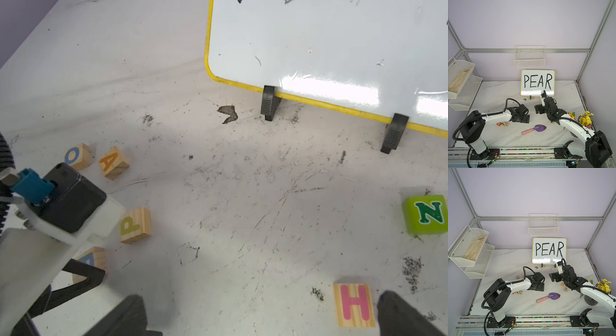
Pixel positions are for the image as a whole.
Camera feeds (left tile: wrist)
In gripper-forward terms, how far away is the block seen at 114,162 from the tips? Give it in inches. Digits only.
8.7
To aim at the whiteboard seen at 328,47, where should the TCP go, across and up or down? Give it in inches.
2.8 right / 3.1 up
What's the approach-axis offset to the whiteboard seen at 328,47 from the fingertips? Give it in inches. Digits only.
8.7
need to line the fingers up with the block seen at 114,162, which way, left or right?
left
